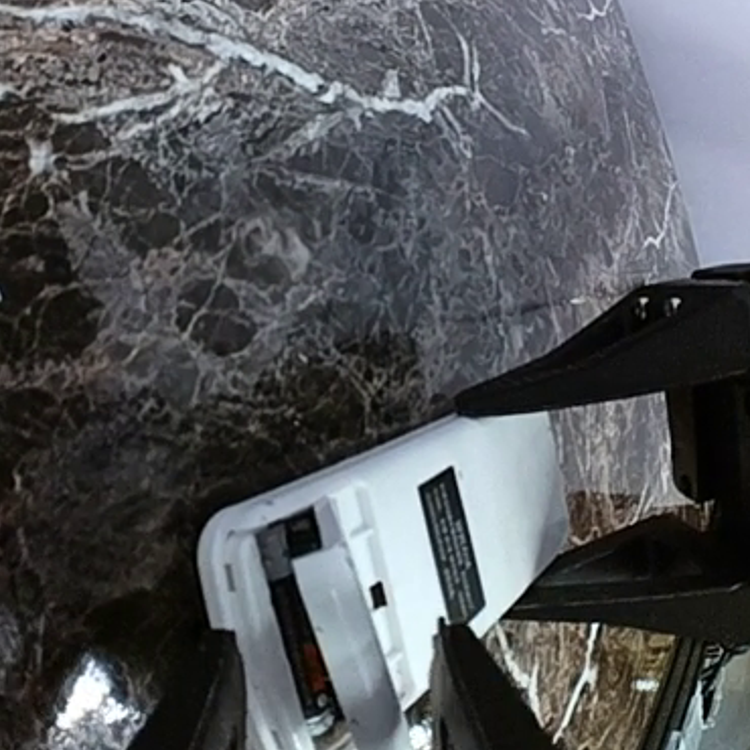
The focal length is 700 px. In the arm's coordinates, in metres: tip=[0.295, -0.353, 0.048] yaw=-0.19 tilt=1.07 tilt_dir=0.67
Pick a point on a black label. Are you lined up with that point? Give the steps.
Black label: at (442, 501)
Going straight down, the gripper lands at: (305, 649)
Offset right in the image ≈ 0.057 m
Offset up in the image ≈ 0.022 m
Image right, in the arm's axes = (cos(yaw), sin(yaw)) = (cos(-0.19), sin(-0.19)) = (0.982, -0.189)
Image up, in the arm's axes = (-sin(yaw), cos(yaw)) = (0.189, 0.982)
Move = offset right · image right + offset up · image up = 0.057 · (0.982, -0.189) + 0.022 · (0.189, 0.982) = (0.060, 0.011) m
Target = tip + move = (0.295, -0.353) + (0.060, 0.011) = (0.355, -0.342) m
Distance to move = √(0.060² + 0.011²) = 0.061 m
Lined up (within 0.02 m)? 0.061 ≥ 0.02, so no
